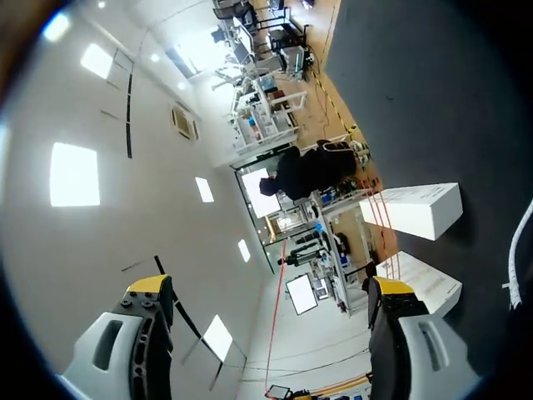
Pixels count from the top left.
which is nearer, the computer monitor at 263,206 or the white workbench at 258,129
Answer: computer monitor
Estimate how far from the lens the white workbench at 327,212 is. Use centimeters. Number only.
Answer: 198.8
